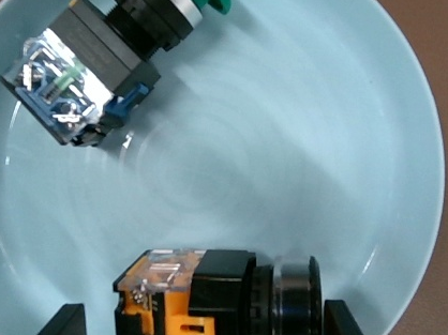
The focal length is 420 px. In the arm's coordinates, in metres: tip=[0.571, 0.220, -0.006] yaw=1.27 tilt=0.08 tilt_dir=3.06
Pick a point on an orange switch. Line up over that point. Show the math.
Orange switch: pixel (218, 308)
Spot straight below the gripper: (206, 311)
Gap right in the image ≈ 0.007 m
Gap up in the image ≈ 0.013 m
Image right, in the arm's axes = (cos(yaw), sin(yaw)) = (cos(1.27), sin(1.27)) = (0.296, 0.955)
Image up, in the arm's axes = (-sin(yaw), cos(yaw)) = (-0.955, 0.296)
Move = gap right × image right + gap up × image up = 0.007 × (0.296, 0.955) + 0.013 × (-0.955, 0.296) = (-0.010, 0.011) m
New position = tip + move = (0.571, 0.220) + (-0.010, 0.011) = (0.561, 0.231) m
Length of the move = √((-0.010)² + 0.011²) = 0.015 m
Already lined up (within 0.02 m)? 0.015 < 0.02, so yes
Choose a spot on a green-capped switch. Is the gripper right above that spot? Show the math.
Green-capped switch: pixel (106, 37)
Spot straight below the gripper: (206, 311)
Gap right in the image ≈ -0.031 m
Gap up in the image ≈ 0.102 m
Image right, in the arm's axes = (cos(yaw), sin(yaw)) = (cos(1.27), sin(1.27)) = (0.296, 0.955)
Image up, in the arm's axes = (-sin(yaw), cos(yaw)) = (-0.955, 0.296)
Move = gap right × image right + gap up × image up = -0.031 × (0.296, 0.955) + 0.102 × (-0.955, 0.296) = (-0.107, 0.001) m
New position = tip + move = (0.571, 0.220) + (-0.107, 0.001) = (0.464, 0.221) m
Length of the move = √((-0.107)² + 0.001²) = 0.107 m
Lined up (within 0.02 m)? 0.107 ≥ 0.02, so no
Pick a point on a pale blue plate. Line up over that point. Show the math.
Pale blue plate: pixel (401, 106)
Spot straight below the gripper: (206, 311)
Gap right in the image ≈ 0.077 m
Gap up in the image ≈ 0.079 m
Image right, in the arm's axes = (cos(yaw), sin(yaw)) = (cos(1.27), sin(1.27)) = (0.296, 0.955)
Image up, in the arm's axes = (-sin(yaw), cos(yaw)) = (-0.955, 0.296)
Move = gap right × image right + gap up × image up = 0.077 × (0.296, 0.955) + 0.079 × (-0.955, 0.296) = (-0.053, 0.097) m
New position = tip + move = (0.571, 0.220) + (-0.053, 0.097) = (0.518, 0.317) m
Length of the move = √((-0.053)² + 0.097²) = 0.111 m
Already lined up (within 0.02 m)? 0.111 ≥ 0.02, so no
